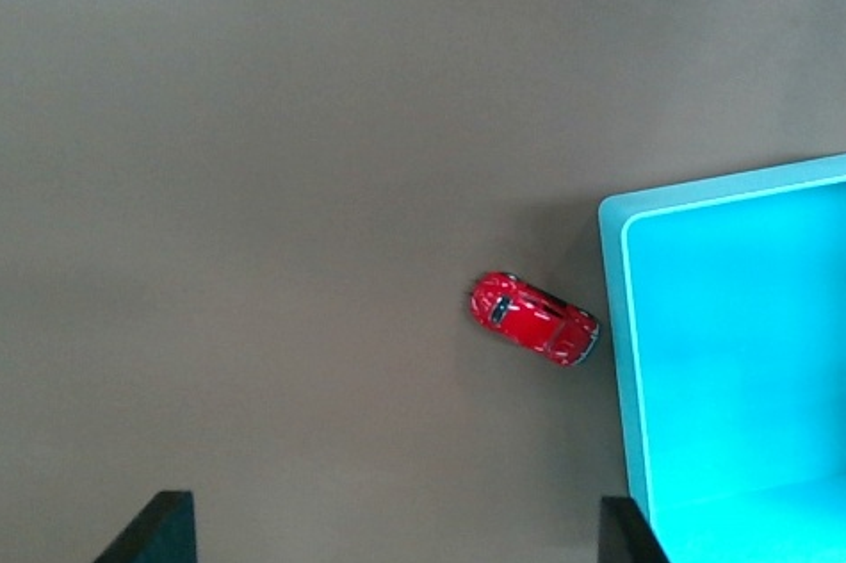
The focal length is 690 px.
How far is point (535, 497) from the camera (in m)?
0.63
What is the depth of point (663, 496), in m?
0.63
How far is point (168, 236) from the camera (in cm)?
54.5
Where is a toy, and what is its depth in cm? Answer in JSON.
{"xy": [535, 319], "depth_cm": 54.7}
